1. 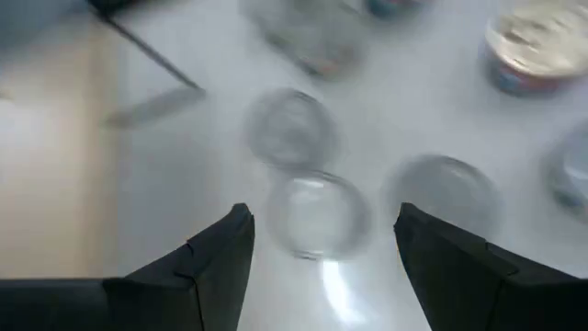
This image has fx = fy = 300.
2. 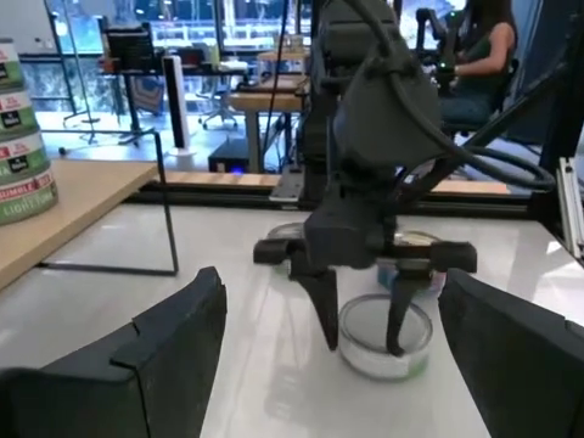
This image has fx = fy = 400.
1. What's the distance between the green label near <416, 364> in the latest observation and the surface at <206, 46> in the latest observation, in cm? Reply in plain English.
404 cm or so.
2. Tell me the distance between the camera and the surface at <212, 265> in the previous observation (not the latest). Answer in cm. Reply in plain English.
Looks like 7 cm.
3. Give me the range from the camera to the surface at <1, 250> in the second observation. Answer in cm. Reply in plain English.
Depth: 27 cm.
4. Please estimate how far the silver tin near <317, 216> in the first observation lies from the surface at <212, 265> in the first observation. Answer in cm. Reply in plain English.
That's roughly 21 cm.
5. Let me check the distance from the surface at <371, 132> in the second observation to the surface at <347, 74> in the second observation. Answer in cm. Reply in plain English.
Somewhere around 10 cm.
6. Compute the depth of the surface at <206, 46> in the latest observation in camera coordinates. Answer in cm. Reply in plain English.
The depth is 384 cm.
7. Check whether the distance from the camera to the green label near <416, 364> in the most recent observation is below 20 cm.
no
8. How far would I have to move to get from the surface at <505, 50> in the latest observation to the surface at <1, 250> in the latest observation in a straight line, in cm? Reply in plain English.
240 cm or so.
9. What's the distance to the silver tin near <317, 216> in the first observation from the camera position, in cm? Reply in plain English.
Somewhere near 28 cm.
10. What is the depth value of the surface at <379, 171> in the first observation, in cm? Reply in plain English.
It's 30 cm away.
